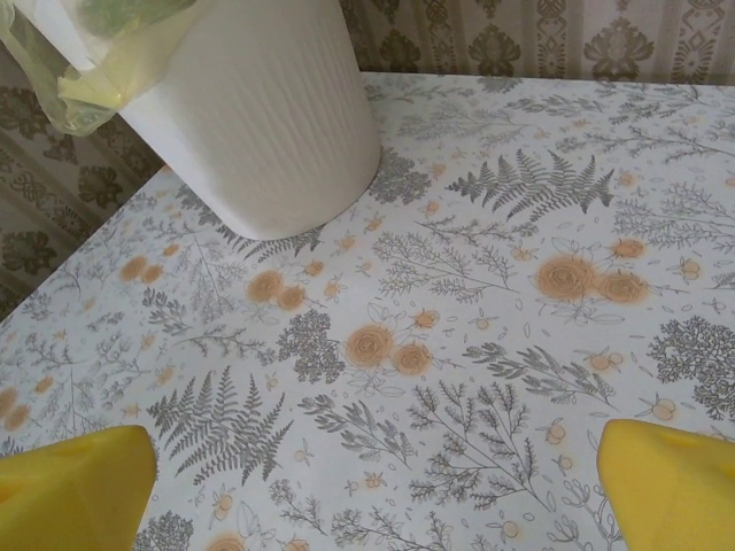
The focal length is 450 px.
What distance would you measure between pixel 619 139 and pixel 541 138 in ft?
0.24

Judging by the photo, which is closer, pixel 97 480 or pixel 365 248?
pixel 97 480

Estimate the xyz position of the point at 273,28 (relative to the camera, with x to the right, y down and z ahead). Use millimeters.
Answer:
(-75, -192, 346)

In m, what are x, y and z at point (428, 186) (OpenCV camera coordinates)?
(0.063, -0.096, 0.485)

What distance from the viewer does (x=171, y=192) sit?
655mm

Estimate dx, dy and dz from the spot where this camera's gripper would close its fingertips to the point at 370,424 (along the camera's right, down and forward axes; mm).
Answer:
(-2, 79, 252)

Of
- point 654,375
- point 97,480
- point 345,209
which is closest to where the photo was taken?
point 97,480

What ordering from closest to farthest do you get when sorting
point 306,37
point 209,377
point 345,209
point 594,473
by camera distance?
1. point 594,473
2. point 306,37
3. point 209,377
4. point 345,209

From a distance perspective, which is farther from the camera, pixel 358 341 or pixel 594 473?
pixel 358 341

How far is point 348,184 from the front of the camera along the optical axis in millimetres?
485

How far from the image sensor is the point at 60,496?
68 millimetres

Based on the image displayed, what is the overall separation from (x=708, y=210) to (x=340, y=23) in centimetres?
35.9

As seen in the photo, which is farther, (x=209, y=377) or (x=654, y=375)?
(x=209, y=377)

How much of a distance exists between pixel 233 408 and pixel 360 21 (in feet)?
1.78

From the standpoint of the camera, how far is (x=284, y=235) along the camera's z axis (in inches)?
19.80

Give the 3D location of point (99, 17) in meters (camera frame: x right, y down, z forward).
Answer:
(-0.186, -0.176, 0.303)

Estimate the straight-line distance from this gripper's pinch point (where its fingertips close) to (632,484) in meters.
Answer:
0.05

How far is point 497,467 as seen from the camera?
29.8 centimetres

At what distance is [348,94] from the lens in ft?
1.45

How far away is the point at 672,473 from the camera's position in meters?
0.07

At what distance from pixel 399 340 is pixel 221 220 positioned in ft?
1.02

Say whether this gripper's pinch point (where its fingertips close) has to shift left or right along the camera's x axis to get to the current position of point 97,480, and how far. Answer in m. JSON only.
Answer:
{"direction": "left", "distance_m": 0.048}

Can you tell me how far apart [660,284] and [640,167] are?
0.13m

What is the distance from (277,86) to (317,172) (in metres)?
0.10

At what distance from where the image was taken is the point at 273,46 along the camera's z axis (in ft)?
1.16

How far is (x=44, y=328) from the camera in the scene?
0.56m

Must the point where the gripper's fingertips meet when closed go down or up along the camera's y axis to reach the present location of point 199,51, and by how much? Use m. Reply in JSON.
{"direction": "up", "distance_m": 0.201}
